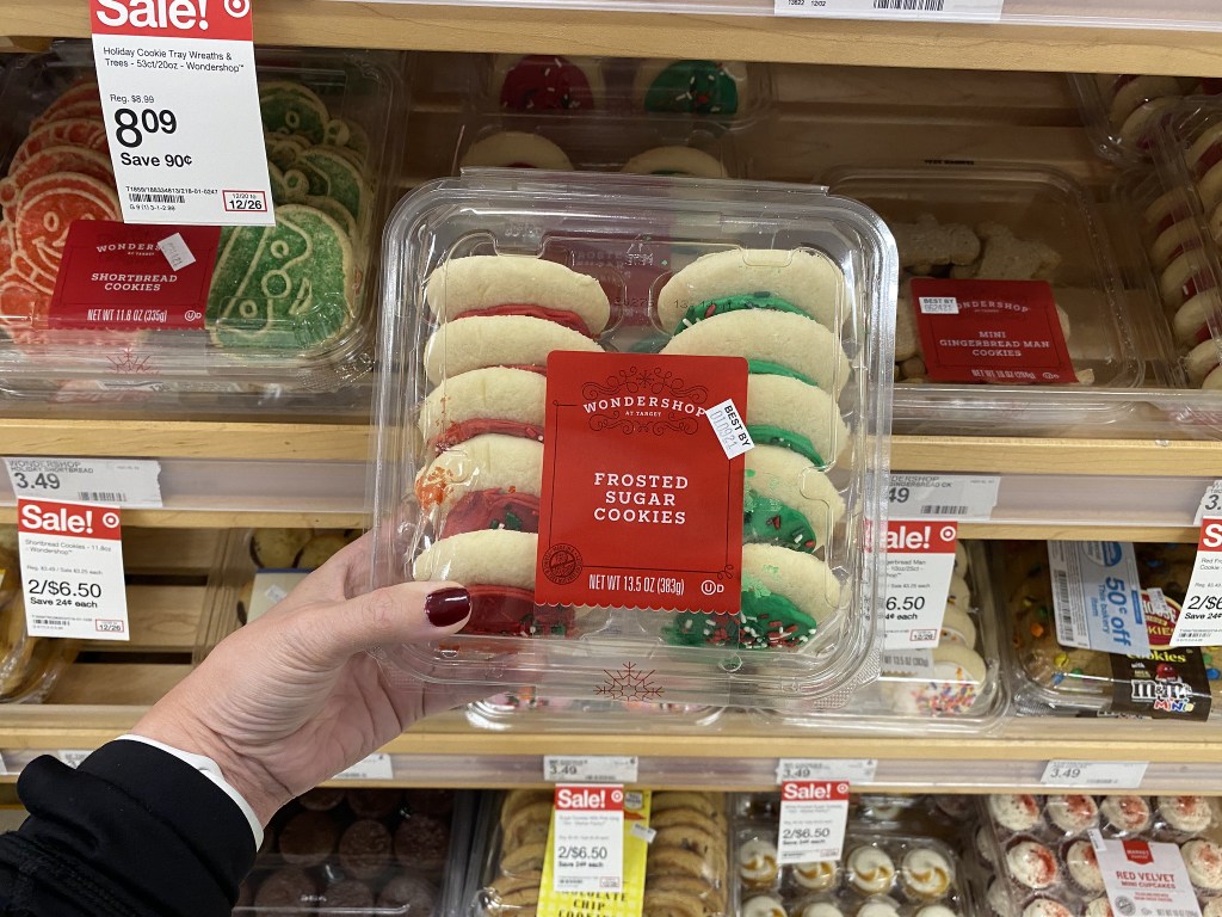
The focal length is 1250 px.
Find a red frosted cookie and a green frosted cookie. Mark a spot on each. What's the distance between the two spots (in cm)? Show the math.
Red frosted cookie: pixel (54, 221), depth ≈ 52.8 cm
Green frosted cookie: pixel (282, 283), depth ≈ 52.4 cm
Gap across the image ≈ 10.1 cm
Depth gap = 52.8 − 52.4 = 0.4 cm
Straight-line distance = √(gap across the image² + depth gap²) = √(10.1² + 0.4²) = 10.1 cm
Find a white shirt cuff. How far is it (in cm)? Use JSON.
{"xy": [211, 775], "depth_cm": 48.1}
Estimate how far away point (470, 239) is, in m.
0.478
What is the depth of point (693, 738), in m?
0.599
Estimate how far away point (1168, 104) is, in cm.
60.1
